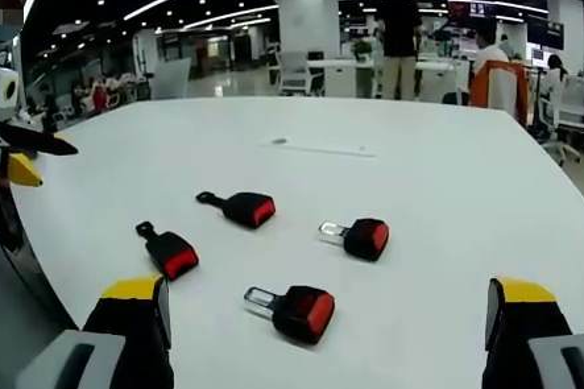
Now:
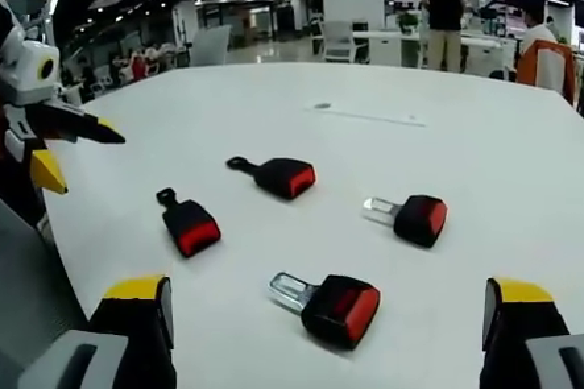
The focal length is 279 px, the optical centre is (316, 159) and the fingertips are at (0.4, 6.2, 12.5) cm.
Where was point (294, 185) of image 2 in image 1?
[258, 215]
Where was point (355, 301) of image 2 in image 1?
[314, 304]
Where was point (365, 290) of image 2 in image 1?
[322, 296]
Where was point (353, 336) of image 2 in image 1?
[315, 332]
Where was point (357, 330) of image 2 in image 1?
[318, 327]
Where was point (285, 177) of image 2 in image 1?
[249, 209]
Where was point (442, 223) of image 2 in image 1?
[385, 240]
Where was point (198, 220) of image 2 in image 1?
[178, 248]
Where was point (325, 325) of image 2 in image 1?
[291, 323]
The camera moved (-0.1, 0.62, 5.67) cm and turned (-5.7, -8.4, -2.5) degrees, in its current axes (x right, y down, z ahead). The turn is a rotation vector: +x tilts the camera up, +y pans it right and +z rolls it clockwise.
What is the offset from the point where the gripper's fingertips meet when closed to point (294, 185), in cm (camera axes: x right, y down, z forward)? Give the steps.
Match in image 1: (258, 215)
Lens distortion: small
Corrected for the turn = (258, 215) rotated by (5.7, 8.4, 2.5) degrees = (299, 184)
Parallax in x = 299 - 294 = 5 px, too small to triangulate
Depth ≈ 34.3 cm
Right of the camera = (x - centre x) × depth / focal length = (294 - 316) × 34.3 / 279 = -2.7 cm
Down from the camera = (y - centre y) × depth / focal length = (185 - 159) × 34.3 / 279 = 3.2 cm
From the fingertips = (right, down, depth) - fingertips = (-2.7, 3.2, 34.3) - (0.4, 6.2, 12.5) = (-3.1, -3.0, 21.8) cm
Between the fingers? no
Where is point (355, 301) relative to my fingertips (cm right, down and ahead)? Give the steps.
Match in image 1: (314, 304)
Lens distortion: too large to triangulate
Depth ≈ 18.4 cm
Right of the camera ≈ 2.8 cm
Down from the camera ≈ 10.4 cm
From the fingertips = (right, down, depth) - fingertips = (2.8, 10.4, 18.4) - (0.4, 6.2, 12.5) = (2.4, 4.2, 5.9) cm
Between the fingers? no
